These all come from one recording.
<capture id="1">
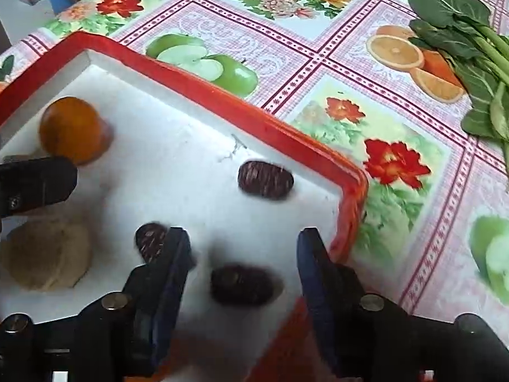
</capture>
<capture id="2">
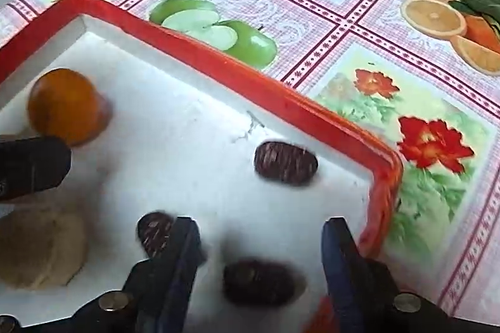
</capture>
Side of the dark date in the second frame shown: left.
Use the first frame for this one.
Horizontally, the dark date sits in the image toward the left.
